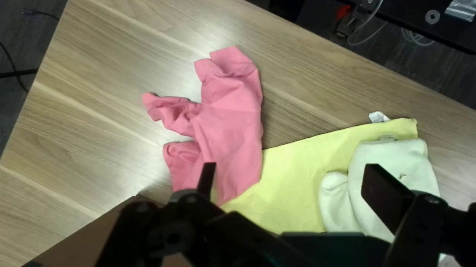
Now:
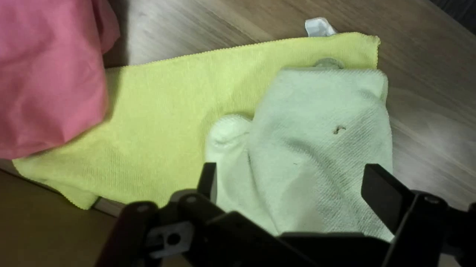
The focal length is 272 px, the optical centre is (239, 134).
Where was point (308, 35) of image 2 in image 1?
[371, 121]
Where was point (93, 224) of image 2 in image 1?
hidden
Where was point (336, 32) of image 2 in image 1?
[389, 119]
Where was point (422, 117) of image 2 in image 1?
[454, 163]
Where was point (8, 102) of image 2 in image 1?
[223, 176]
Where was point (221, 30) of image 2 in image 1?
[320, 124]
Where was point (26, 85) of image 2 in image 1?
[229, 166]
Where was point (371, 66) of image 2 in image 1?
[414, 136]
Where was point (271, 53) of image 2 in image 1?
[351, 134]
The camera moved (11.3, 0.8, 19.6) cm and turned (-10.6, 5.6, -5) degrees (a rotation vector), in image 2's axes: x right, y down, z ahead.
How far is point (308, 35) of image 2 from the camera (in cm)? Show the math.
In image 1: (371, 121)
Lens distortion: small
Corrected for the turn = (371, 121) rotated by (10.6, -5.6, 5) degrees = (345, 82)
Shift in y = 82 - 35 = 47 px
Pixels from centre = 82 - 134 = -52 px
Depth = (focal length * move down - pixels from centre * move ahead) / shift = (272 * 0.8 - (-52) * 19.6) / 47 = (217.6 - (-1019.2)) / 47 = 1236.8 / 47 = 26.3 cm
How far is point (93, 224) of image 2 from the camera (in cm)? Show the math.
In image 1: hidden, so can't triangulate
Depth by eye ≈ 28.0 cm
